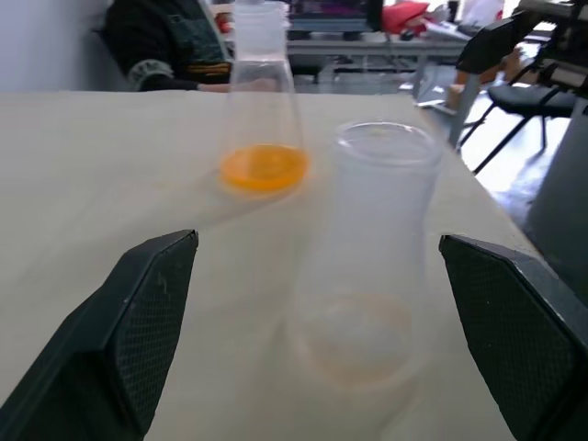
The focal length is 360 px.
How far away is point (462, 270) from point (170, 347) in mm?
72

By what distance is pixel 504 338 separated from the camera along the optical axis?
0.235 feet

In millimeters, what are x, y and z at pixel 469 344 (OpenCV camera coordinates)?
(42, 29, 85)

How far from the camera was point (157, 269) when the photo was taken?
0.072 meters

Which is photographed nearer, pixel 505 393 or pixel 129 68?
pixel 505 393

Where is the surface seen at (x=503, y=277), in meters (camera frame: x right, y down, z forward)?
(0.043, 0.011, 0.073)

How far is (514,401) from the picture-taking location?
68mm

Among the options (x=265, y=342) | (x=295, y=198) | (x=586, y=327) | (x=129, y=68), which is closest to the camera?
(x=586, y=327)

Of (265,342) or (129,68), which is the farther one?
(129,68)

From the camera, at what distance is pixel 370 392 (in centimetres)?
19.2

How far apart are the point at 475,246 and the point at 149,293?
73mm

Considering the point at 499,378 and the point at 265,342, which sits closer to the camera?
the point at 499,378

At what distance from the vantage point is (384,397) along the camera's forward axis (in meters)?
0.190

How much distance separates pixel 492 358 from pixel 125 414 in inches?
2.85

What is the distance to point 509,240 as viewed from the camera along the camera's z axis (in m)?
0.308

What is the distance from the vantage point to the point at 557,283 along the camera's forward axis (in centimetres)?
6.7

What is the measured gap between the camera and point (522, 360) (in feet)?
0.219

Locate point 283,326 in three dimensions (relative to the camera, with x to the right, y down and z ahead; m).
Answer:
(-0.006, 0.065, 0.224)

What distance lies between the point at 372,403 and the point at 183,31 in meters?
1.072

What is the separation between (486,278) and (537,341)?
18 mm

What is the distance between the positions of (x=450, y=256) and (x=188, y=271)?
7.0 cm

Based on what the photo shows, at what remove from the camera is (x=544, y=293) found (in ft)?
0.212

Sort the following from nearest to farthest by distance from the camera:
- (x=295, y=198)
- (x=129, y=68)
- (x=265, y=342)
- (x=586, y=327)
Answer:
1. (x=586, y=327)
2. (x=265, y=342)
3. (x=295, y=198)
4. (x=129, y=68)
